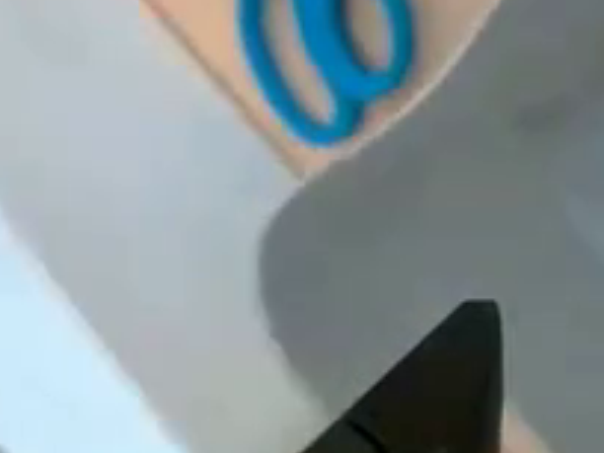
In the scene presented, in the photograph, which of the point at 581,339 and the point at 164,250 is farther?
the point at 164,250

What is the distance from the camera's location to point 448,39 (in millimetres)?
220

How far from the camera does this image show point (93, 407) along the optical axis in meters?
0.344

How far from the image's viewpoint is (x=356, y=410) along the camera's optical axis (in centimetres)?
7.8

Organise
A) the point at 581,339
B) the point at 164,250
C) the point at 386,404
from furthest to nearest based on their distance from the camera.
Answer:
the point at 164,250, the point at 581,339, the point at 386,404

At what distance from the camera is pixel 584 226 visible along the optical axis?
208mm

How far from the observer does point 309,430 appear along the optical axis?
0.215m

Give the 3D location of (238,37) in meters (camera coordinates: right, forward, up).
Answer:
(-0.017, 0.271, 0.053)

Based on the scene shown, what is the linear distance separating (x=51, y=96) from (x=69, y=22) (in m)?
0.034

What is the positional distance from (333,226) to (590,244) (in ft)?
0.241

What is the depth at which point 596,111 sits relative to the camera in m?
0.197

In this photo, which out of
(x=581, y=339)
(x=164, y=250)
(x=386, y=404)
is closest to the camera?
(x=386, y=404)

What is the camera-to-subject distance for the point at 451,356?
8.8 cm

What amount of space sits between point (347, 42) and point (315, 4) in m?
0.012

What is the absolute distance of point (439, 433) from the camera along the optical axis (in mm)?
72

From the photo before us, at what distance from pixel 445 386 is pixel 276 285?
8.1 cm

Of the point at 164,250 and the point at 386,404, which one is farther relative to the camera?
the point at 164,250

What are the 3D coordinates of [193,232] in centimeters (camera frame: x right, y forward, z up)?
(-2.5, 23.9, -0.1)

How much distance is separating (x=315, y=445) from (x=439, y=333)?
26 mm

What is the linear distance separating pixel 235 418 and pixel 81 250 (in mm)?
50

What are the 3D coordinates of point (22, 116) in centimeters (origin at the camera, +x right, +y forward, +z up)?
(-6.5, 24.1, 2.6)

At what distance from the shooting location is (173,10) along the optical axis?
0.287m
